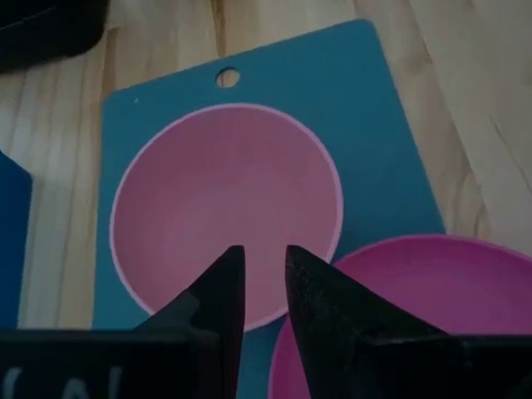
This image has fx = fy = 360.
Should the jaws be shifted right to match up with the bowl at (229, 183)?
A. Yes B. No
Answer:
B
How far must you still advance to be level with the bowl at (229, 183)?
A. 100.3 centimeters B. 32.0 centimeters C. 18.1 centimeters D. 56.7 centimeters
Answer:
C
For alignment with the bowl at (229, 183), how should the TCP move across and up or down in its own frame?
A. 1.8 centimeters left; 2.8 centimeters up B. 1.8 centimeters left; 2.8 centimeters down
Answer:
B
